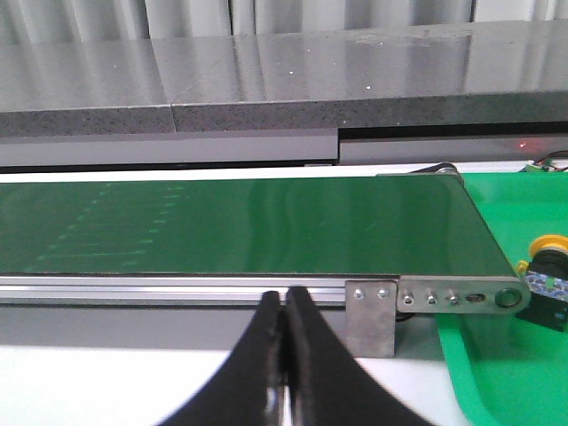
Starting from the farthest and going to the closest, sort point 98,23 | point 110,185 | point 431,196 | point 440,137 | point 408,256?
point 98,23 → point 440,137 → point 110,185 → point 431,196 → point 408,256

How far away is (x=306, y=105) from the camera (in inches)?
22.02

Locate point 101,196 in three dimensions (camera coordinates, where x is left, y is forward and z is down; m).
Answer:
(0.179, 0.420, -0.007)

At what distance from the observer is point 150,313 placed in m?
0.374

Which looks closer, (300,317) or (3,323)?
(300,317)

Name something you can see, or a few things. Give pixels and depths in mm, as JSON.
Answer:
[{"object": "green tray", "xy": [524, 373], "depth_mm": 288}, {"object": "button", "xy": [548, 275], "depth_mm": 332}, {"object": "metal bracket", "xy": [371, 315], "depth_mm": 296}, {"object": "green conveyor belt", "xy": [248, 226], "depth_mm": 353}]

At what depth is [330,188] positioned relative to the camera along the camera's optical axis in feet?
1.307

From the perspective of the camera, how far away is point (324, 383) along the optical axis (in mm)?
72

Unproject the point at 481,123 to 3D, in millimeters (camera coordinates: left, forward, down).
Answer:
(-245, 552, -101)

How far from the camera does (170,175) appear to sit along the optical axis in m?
0.614

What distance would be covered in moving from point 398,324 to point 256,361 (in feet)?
0.924

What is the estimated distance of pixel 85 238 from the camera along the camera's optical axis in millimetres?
356

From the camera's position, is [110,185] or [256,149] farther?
[256,149]

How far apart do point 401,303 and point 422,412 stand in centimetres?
6.7

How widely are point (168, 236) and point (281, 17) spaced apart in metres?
0.907

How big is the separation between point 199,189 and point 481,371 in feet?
0.914

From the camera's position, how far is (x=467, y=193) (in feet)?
1.235

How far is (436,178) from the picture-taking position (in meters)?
0.401
